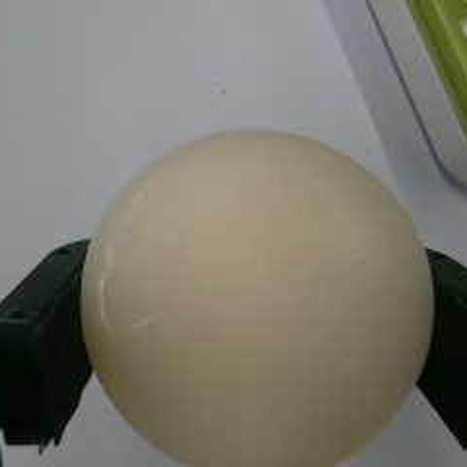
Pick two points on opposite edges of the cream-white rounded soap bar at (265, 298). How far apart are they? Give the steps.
Actual size ≈ 6.3 cm
Opposite edges: (82, 298), (431, 298)
Size in pixels = 431 - 82 = 349 px
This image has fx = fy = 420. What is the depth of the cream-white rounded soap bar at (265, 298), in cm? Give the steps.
Distance = focal length · actual size / size in pixels = 420 · 6.3 / 349 = 7.6 cm
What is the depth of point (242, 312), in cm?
7.2
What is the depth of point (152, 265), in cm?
7.4
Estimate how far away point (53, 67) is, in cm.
17.7
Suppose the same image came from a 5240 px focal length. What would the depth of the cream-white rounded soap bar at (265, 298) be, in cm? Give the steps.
Distance = focal length · actual size / size in pixels = 5240 · 6.3 / 349 = 94.6 cm
